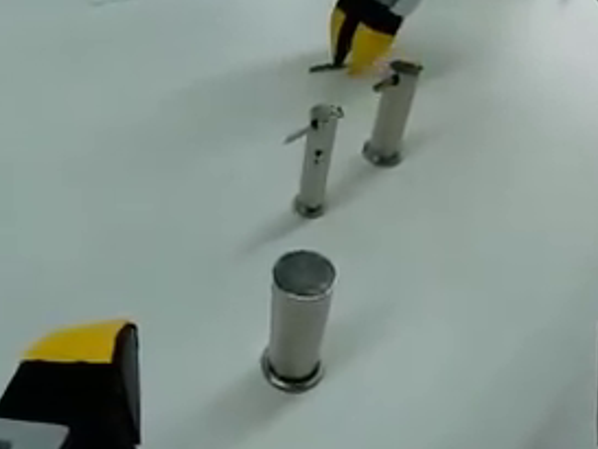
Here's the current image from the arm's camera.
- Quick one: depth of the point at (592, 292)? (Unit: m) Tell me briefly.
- Estimated at 0.224 m.
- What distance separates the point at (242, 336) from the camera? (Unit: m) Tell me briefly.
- Its depth is about 0.196 m.
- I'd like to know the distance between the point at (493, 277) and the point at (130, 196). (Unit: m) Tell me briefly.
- That's roughly 0.201 m.
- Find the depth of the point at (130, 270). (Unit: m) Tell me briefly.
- Close to 0.212 m.
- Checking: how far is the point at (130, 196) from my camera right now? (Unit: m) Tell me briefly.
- It's 0.246 m away.
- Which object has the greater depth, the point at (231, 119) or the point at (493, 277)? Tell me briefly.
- The point at (231, 119) is farther.
